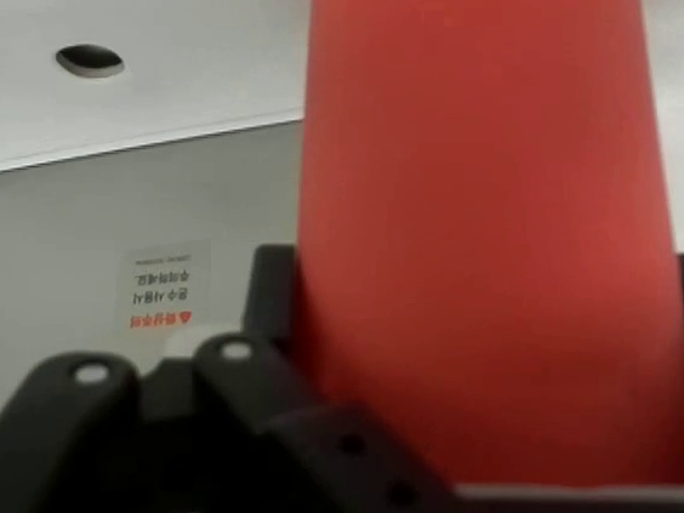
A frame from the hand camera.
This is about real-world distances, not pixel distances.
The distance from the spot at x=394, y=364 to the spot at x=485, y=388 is fourteen millimetres.
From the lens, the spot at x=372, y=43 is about one hundred fifty-two millimetres away.
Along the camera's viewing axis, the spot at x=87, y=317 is three hundred thirteen millimetres out.
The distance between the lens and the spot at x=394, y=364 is one hundred thirty-five millimetres.
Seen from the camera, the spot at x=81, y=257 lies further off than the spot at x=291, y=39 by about sixty-one millimetres.
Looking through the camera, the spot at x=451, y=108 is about one hundred forty-three millimetres away.
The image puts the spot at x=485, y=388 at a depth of one hundred thirty-two millimetres.
